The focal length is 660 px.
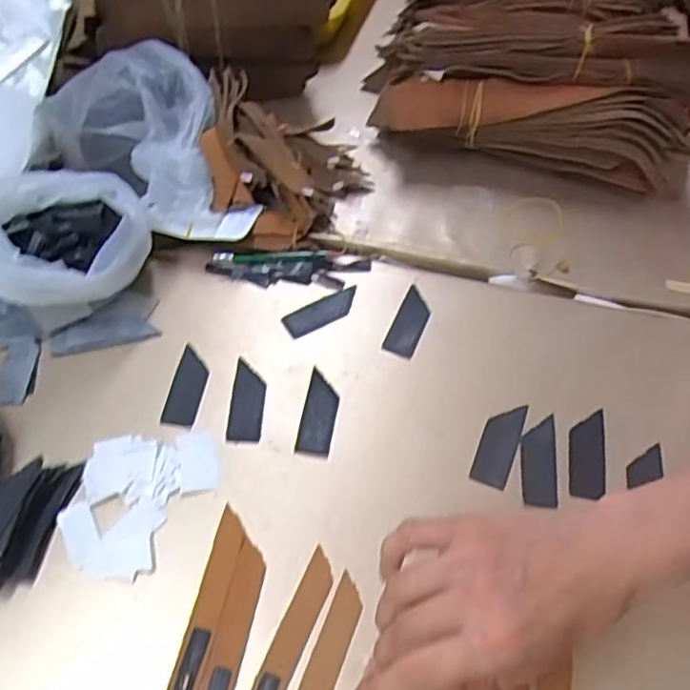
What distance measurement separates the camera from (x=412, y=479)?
1.342 ft

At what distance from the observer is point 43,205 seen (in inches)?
19.16

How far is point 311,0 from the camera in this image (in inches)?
23.73

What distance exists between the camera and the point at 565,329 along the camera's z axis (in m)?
0.487

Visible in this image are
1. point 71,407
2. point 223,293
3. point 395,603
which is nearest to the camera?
point 395,603

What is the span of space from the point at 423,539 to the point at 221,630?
12.5cm

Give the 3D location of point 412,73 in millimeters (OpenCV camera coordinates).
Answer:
(57, -229, 561)

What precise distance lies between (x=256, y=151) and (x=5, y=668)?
0.391 metres

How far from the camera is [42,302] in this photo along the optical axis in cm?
44.8

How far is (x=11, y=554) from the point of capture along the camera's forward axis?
1.197 ft

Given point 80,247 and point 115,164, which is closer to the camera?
point 80,247

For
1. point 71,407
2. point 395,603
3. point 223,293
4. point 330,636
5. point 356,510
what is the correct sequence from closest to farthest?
point 395,603, point 330,636, point 356,510, point 71,407, point 223,293

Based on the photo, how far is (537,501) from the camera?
407 millimetres

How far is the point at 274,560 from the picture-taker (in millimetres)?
382

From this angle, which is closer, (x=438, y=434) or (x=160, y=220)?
(x=438, y=434)

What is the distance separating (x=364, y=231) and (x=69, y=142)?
0.239m

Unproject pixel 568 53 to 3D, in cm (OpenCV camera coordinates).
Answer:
(18.0, -23.5, 53.6)

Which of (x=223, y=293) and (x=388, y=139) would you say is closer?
(x=223, y=293)

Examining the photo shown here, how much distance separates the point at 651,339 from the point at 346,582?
279mm

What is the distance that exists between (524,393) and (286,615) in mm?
211

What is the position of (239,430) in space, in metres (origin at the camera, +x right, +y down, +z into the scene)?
(-0.069, 0.056, 0.436)

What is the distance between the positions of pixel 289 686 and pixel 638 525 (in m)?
0.193

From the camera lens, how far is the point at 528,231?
0.539 meters
